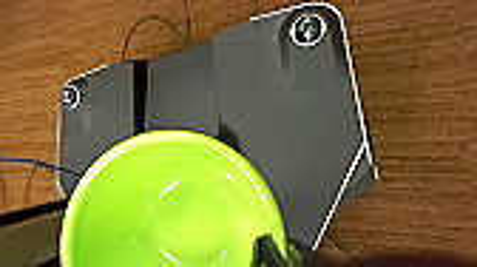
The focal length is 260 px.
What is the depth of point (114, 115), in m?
0.559
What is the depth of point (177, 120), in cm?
53.8
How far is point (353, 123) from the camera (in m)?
0.382
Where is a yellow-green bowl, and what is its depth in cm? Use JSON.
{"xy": [171, 203], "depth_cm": 15.7}
